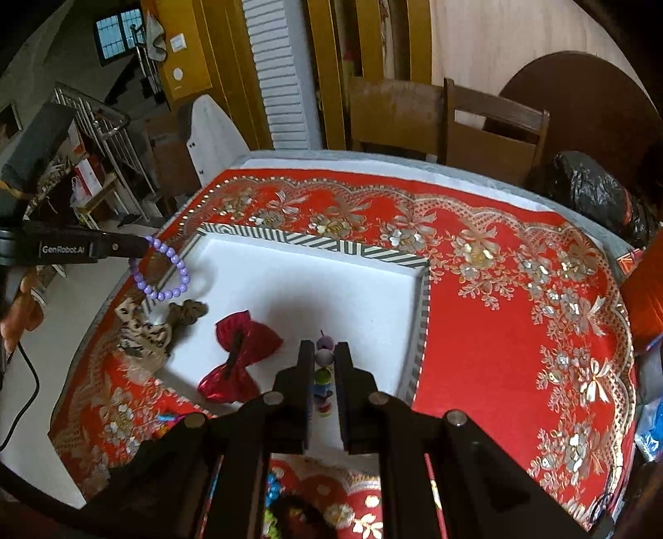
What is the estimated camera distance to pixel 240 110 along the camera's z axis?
0.898 metres

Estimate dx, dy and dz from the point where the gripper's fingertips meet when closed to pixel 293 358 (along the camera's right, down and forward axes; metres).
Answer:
(-0.029, 0.040, 0.123)

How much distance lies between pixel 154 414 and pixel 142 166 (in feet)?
7.685

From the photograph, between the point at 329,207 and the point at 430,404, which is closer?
the point at 430,404

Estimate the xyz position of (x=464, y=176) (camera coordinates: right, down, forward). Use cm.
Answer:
(30.0, -22.3, 43.3)

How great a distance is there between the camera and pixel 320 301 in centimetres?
29.0

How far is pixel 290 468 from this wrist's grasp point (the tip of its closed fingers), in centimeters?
14.7

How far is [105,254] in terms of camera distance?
0.132 metres

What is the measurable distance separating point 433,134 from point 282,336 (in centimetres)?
85.8

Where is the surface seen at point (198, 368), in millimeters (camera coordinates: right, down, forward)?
(-138, 96, 253)

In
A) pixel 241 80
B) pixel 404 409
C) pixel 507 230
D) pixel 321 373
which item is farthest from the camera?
pixel 241 80

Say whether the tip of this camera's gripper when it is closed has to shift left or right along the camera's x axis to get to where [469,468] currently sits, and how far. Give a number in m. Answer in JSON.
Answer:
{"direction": "right", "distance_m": 0.038}

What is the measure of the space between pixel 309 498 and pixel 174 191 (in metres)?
1.218

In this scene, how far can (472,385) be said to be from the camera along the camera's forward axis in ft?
0.690

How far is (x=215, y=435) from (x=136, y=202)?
8.227 ft

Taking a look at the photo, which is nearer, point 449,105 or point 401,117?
point 449,105

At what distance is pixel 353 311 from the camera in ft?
0.909

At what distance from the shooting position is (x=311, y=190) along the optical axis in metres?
0.436

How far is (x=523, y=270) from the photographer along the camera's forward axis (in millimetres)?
281

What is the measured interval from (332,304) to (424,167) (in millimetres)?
379

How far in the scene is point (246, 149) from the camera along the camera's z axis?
901 mm

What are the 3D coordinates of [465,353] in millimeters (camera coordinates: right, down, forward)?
(155, 75, 232)

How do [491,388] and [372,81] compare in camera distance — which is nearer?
[491,388]

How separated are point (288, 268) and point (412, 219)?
201 millimetres

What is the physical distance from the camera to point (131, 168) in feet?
5.512

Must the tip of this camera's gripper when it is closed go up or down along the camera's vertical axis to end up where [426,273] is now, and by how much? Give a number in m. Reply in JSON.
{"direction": "up", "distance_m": 0.048}

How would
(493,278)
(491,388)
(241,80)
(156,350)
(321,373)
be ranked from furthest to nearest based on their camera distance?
(241,80) → (493,278) → (156,350) → (491,388) → (321,373)
